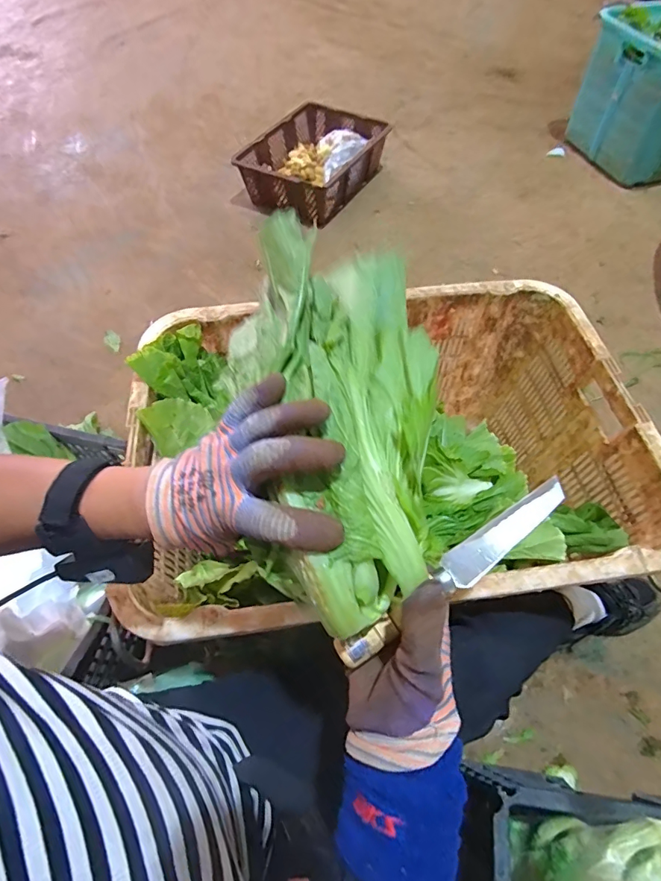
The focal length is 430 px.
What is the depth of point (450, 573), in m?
0.305
